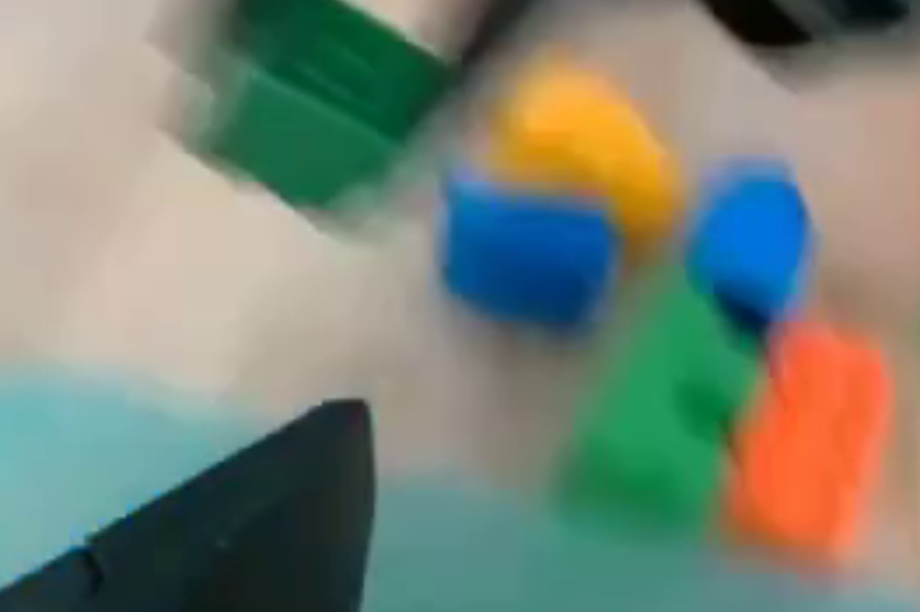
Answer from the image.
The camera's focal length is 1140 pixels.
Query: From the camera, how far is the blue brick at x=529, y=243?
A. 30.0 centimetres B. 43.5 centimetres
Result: A
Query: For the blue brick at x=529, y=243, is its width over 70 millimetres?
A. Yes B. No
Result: B
